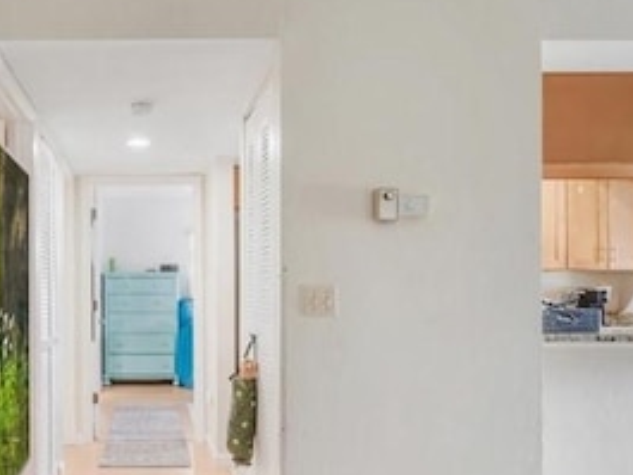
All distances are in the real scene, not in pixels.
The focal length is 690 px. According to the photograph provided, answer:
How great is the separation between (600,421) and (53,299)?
8.79 feet

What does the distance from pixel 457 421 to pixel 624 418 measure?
84cm

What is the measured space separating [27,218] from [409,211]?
53.8 inches

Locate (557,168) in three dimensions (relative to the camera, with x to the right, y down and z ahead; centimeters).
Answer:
(115, -33, 391)

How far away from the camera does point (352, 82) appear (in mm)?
2682

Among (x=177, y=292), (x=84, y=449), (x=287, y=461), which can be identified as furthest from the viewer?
(x=177, y=292)

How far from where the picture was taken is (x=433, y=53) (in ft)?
9.06

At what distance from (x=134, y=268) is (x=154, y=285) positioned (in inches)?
21.7

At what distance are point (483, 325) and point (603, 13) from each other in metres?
1.23

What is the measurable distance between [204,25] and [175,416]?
420 cm

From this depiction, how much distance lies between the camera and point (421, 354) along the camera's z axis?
106 inches

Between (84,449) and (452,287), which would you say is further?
(84,449)

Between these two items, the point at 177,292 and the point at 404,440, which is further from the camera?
the point at 177,292

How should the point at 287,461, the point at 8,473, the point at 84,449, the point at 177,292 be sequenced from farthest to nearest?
the point at 177,292 → the point at 84,449 → the point at 287,461 → the point at 8,473

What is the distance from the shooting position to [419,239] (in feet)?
8.88

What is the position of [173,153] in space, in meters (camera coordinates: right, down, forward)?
(-0.96, -0.55, 4.51)

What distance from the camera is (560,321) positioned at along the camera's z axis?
344 centimetres

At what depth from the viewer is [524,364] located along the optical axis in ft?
9.08

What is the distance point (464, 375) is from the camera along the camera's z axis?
8.91 ft

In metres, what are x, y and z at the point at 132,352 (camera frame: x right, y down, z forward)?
(-2.14, 1.34, 7.76)

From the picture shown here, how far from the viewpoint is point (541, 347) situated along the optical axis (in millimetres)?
2780

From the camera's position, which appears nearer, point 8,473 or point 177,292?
point 8,473

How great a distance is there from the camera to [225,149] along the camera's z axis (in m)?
4.45
